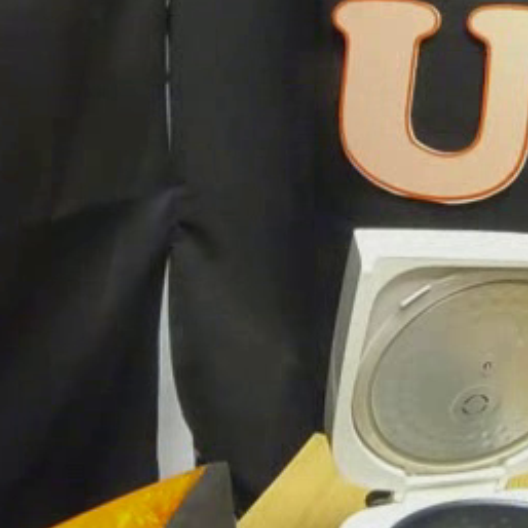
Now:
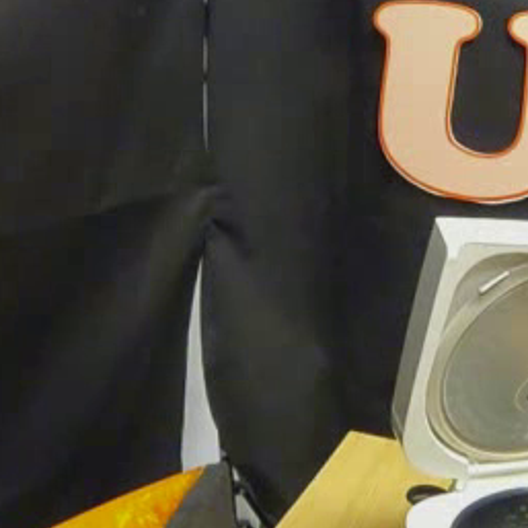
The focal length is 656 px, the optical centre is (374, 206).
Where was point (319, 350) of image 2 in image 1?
[288, 351]
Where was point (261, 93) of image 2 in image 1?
[223, 94]
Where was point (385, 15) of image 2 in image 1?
[343, 13]
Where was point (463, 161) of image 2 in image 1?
[424, 160]
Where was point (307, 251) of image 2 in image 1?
[272, 252]
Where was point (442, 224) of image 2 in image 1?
[360, 238]
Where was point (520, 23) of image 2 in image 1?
[480, 18]
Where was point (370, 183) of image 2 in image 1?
[334, 183]
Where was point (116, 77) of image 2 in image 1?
[71, 82]
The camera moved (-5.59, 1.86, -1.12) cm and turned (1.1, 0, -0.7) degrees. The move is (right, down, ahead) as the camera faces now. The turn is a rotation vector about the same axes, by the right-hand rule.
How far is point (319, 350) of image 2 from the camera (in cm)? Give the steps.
Match in image 1: (288, 351)
Lens distortion: too large to triangulate
Depth by eye ≈ 106.7 cm
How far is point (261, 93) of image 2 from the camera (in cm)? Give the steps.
Match in image 1: (223, 94)
Lens distortion: too large to triangulate
Depth by eye ≈ 100.4 cm
